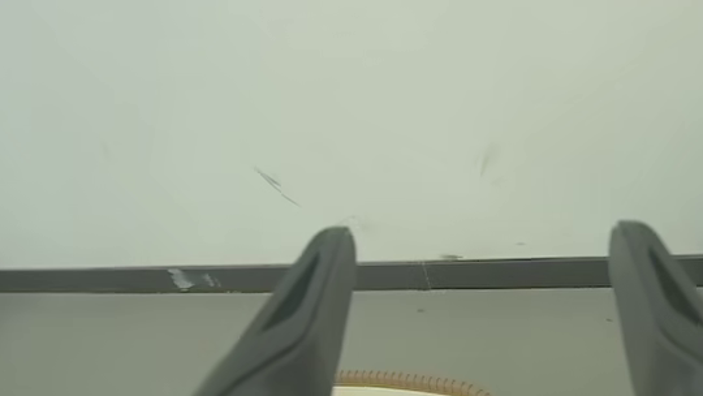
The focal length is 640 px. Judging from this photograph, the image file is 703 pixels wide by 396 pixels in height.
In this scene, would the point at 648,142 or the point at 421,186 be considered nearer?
the point at 648,142

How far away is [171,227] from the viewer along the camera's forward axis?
2.914ft

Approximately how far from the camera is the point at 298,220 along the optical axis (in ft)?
2.655

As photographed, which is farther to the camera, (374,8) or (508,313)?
(508,313)

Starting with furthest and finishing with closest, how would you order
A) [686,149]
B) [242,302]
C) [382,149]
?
1. [242,302]
2. [382,149]
3. [686,149]

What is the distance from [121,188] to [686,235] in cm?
69.3

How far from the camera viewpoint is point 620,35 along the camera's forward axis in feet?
1.786

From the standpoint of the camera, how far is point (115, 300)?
3.252ft

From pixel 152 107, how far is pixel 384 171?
27.5 cm

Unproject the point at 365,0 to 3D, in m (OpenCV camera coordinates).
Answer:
(0.016, -0.185, 0.607)

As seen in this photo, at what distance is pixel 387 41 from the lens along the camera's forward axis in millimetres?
624

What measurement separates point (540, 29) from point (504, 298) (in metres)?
0.341

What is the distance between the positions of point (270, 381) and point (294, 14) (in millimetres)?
594

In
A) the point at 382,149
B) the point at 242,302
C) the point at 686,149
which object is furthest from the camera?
the point at 242,302

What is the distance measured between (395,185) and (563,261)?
0.708ft

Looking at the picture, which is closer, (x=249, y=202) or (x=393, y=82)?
(x=393, y=82)

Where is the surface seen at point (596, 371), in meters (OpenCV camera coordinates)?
(0.260, 0.184, 0.639)

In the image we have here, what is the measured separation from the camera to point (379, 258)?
0.809 meters

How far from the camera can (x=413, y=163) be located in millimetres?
703

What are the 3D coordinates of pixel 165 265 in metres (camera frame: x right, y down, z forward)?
(-0.255, 0.095, 0.940)

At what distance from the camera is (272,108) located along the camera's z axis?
71.8 centimetres

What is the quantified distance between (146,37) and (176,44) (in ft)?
0.111

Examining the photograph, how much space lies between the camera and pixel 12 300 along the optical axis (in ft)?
3.503
